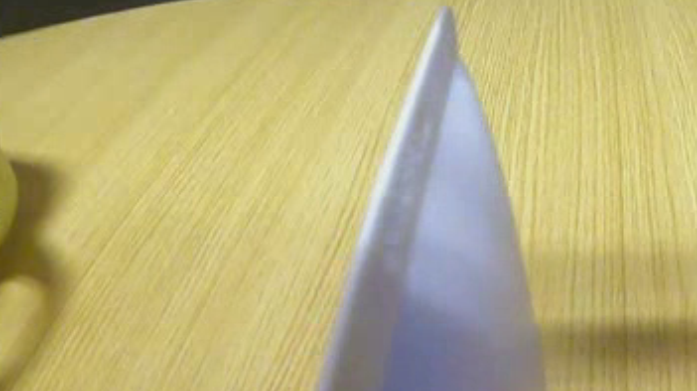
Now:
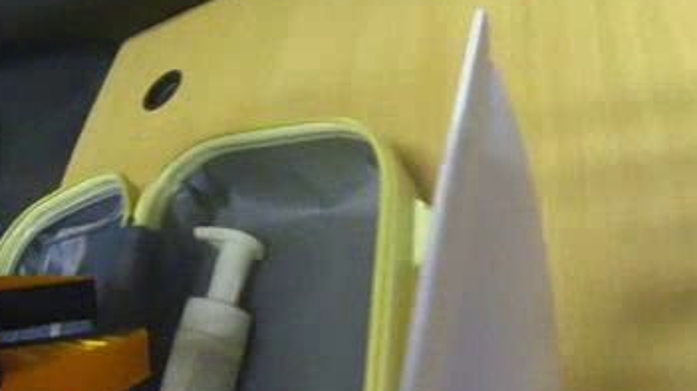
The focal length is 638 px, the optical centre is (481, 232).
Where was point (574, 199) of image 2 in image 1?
[122, 247]
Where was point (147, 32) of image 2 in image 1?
out of view
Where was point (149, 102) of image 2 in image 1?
out of view
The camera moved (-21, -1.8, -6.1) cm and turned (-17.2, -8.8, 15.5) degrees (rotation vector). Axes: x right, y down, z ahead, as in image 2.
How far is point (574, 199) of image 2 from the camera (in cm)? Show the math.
Match in image 1: (122, 247)
Lens distortion: too large to triangulate
Estimated depth ≈ 39.6 cm
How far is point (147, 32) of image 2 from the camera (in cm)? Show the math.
Match in image 1: out of view, so can't triangulate
Estimated depth ≈ 72.3 cm
